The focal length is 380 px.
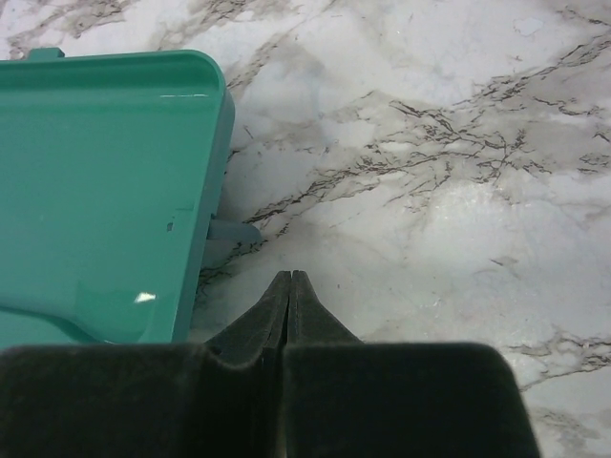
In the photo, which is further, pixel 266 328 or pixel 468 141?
pixel 468 141

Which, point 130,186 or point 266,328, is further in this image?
point 130,186

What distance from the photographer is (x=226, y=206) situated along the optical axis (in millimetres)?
258

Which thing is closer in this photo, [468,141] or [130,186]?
[130,186]

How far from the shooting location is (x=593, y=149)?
0.204 m

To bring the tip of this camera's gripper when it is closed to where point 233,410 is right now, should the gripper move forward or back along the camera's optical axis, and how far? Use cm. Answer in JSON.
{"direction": "back", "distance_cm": 10.1}

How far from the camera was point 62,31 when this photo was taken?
0.298m

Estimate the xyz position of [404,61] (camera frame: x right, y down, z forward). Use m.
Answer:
(0.060, -0.105, 0.230)

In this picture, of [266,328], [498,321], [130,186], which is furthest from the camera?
[498,321]

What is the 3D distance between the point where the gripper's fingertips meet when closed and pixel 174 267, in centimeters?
6.3

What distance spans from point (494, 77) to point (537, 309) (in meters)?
0.136

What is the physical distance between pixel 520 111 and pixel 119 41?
286 mm

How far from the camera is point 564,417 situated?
20.4 centimetres

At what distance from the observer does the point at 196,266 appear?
0.160m

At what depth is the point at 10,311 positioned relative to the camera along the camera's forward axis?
0.194 metres

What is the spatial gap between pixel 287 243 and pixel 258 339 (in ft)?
0.542

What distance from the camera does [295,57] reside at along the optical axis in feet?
0.814

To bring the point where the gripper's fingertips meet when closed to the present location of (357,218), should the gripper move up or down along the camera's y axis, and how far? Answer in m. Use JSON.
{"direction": "up", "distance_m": 0.027}

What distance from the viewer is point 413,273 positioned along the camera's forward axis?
0.226 meters

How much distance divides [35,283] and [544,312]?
0.280 metres

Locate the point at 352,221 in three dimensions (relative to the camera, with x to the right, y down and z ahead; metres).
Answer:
(0.028, -0.006, 0.236)

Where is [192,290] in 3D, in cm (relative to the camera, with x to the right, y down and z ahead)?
(-5.0, 2.6, 16.0)

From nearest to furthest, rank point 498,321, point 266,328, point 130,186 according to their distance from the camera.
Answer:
point 266,328 < point 130,186 < point 498,321

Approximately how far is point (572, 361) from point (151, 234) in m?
0.234

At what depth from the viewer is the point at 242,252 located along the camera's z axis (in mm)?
254

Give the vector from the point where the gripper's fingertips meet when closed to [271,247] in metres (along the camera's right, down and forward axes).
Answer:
(-0.018, -0.009, 0.100)

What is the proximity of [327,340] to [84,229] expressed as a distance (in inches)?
6.69
